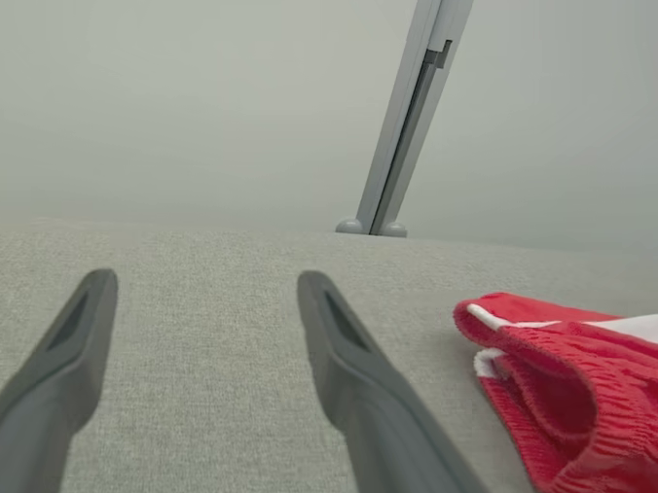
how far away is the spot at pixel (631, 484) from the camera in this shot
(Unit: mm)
Close to 213 mm.
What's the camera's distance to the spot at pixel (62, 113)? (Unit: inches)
Maybe 22.7 in.
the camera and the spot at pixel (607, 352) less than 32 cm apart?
yes
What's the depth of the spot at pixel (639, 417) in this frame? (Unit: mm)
Depth: 208 mm.
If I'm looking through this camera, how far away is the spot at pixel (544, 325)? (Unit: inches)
Maybe 10.4 in.
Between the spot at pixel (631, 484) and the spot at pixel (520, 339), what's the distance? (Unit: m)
That's roughly 0.070 m.
